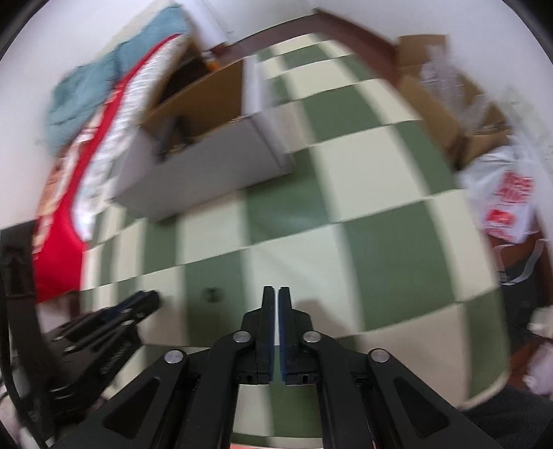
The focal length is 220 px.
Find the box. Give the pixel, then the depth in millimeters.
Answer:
(206, 167), 172 millimeters

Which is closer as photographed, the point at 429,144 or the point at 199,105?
the point at 429,144

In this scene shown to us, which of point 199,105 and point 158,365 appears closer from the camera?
point 158,365

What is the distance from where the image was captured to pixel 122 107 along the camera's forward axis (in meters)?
0.62

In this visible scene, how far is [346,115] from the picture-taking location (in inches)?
7.74

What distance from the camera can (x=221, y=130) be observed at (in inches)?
5.52

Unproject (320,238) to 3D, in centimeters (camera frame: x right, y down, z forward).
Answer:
(3.3, 1.0, 16.3)

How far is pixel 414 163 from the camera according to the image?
0.15 metres

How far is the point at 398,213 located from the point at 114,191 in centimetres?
27.7

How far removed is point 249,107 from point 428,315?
0.624ft

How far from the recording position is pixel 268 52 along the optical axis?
31.9 centimetres

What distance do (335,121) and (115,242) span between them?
355mm

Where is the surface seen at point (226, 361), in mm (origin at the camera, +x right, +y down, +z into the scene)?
(-17, 45, 61)

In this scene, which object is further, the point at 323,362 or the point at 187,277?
the point at 187,277

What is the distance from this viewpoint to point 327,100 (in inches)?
8.42

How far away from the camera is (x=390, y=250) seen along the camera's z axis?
14.0cm

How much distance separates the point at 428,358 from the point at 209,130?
0.34 meters

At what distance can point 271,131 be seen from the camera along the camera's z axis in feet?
0.54

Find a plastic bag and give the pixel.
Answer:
[504, 198]
